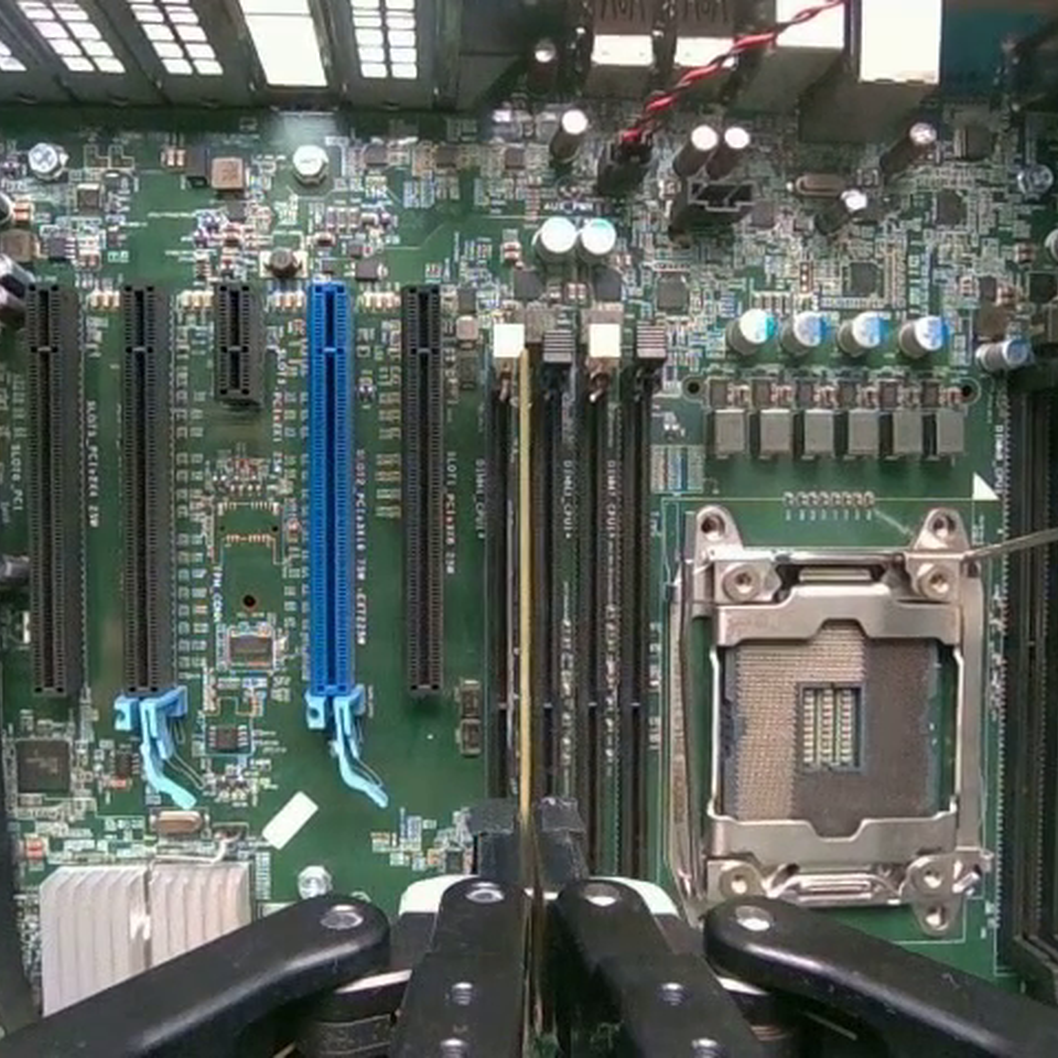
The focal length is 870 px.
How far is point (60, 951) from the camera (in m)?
0.19
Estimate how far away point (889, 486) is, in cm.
20.7
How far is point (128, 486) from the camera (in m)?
0.20
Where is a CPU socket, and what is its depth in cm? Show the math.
Position in the image: (843, 743)
Edge pixels: (832, 549), (838, 906)
Size in the image = sqrt((838 - 832)^2 + (906 - 549)^2) = 357 px
True size ≈ 8.5 cm
Depth = focal length * true size / size in the image = 870 * 8.5 / 357 = 20.7 cm
